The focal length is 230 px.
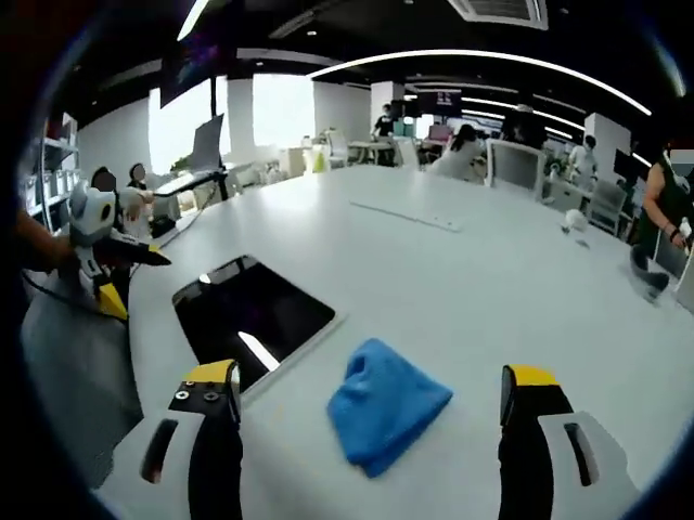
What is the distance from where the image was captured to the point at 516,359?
0.188 meters

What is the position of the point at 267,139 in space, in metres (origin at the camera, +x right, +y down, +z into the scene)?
(-2.058, -2.772, 4.157)

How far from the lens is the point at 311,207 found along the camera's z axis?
57.7cm

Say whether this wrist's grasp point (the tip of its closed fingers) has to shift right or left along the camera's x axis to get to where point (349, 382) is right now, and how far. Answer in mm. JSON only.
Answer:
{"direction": "left", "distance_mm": 21}

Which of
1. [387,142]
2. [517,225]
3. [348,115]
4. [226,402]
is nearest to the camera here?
[226,402]

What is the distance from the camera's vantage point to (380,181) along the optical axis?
0.818 metres

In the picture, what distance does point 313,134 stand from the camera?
189.52 inches

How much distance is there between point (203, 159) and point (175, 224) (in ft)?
1.397

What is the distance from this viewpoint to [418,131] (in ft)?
12.296

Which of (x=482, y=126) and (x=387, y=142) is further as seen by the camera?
(x=482, y=126)

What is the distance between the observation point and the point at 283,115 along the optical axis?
164.33 inches

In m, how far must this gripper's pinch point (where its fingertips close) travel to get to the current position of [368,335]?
0.106

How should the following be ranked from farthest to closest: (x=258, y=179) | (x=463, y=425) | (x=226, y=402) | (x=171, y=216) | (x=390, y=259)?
(x=258, y=179) > (x=171, y=216) > (x=390, y=259) > (x=463, y=425) > (x=226, y=402)

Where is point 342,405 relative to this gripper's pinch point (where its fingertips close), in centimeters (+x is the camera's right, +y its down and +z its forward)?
(-2.6, 5.3, 2.5)

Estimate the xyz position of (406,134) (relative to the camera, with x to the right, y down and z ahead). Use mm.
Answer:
(782, -2289, 3486)

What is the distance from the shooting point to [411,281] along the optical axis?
1.011 feet

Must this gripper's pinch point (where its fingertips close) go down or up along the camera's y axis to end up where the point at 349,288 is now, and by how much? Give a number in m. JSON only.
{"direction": "up", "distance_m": 0.025}

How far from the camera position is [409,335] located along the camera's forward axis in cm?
22.9

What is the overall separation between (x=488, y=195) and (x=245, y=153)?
191.89 inches

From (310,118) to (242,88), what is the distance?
1.872 meters

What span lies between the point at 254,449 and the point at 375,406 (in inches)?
4.20

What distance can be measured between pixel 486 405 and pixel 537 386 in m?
0.118

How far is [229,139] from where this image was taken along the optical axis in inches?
143.14

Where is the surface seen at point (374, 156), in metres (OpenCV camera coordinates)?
(0.234, -1.919, 3.701)

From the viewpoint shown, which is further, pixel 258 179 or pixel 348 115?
pixel 348 115

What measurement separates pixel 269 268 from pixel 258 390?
0.208 m

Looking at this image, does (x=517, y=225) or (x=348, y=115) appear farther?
(x=348, y=115)
